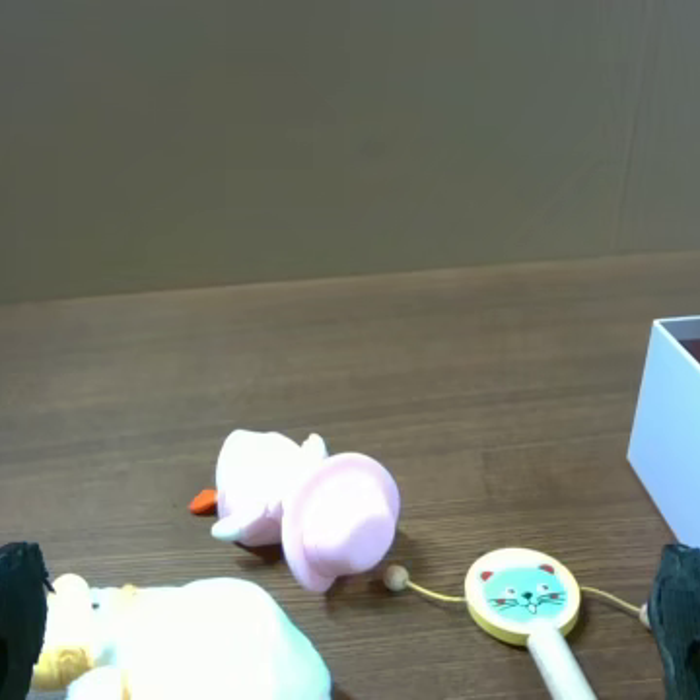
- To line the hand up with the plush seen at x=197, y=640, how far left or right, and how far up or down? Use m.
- 0.051 m to the left / 0.107 m down
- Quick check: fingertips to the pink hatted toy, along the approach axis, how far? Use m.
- 0.152 m
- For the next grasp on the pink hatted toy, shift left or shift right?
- Left
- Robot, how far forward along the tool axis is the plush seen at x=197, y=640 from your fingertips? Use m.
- 0.076 m
